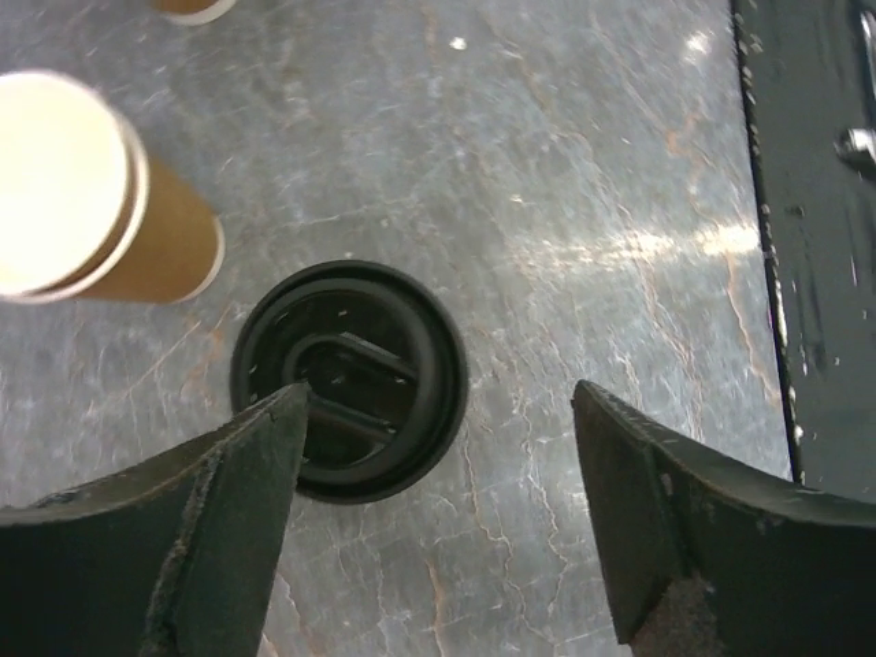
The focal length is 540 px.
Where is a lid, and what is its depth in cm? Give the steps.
Location: (348, 327)
Opposite edges: (278, 284), (428, 469)
Apparent size = √((428 − 278)² + (469 − 284)²) = 238 px
True size ≈ 8.7 cm
Depth = focal length × true size / apparent size = 540 × 8.7 / 238 = 19.7 cm
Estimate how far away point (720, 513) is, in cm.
6.3
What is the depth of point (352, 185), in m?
0.301
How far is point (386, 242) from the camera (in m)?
0.295
